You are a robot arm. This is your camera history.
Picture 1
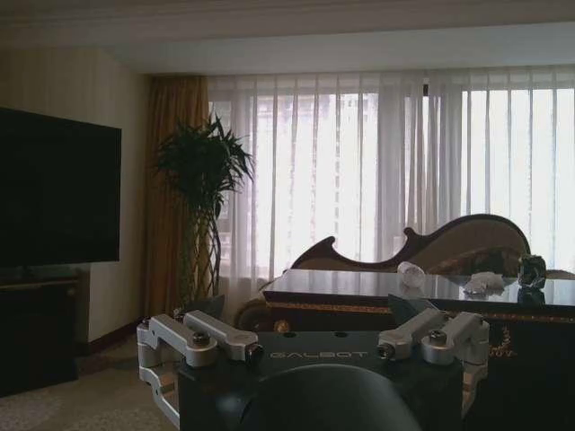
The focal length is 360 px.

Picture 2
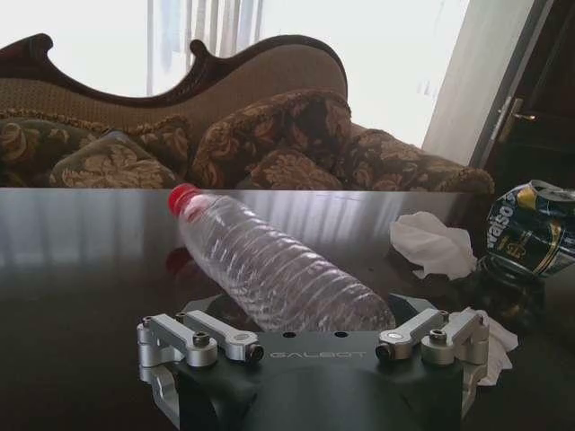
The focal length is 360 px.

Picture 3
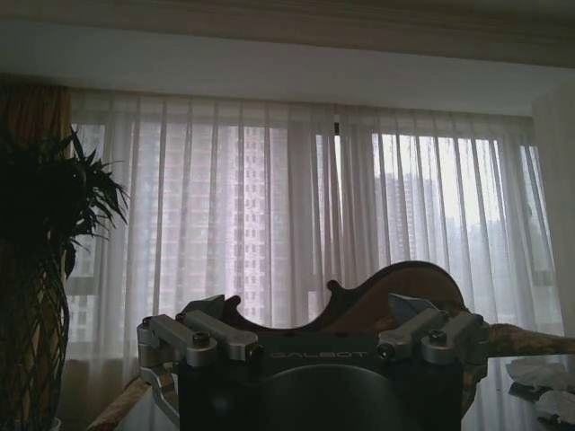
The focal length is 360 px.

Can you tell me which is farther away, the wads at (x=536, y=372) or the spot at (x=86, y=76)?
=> The more distant is the spot at (x=86, y=76).
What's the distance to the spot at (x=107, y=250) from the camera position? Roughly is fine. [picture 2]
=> About 1 ft.
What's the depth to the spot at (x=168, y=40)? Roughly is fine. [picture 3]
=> Roughly 6 ft.
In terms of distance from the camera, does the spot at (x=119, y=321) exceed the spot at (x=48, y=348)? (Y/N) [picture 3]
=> Y
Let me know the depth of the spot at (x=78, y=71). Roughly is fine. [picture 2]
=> The camera is 6 ft from the spot at (x=78, y=71).
